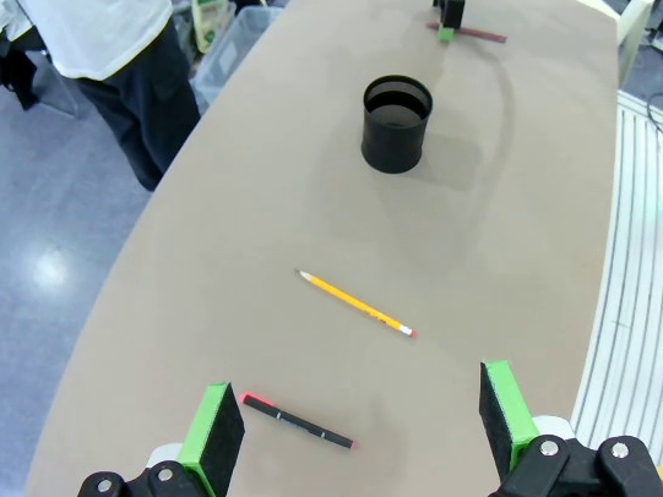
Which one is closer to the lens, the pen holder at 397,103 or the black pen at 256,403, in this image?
The black pen.

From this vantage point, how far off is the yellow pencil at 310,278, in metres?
0.521 m.

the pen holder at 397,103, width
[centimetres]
7.2 cm.

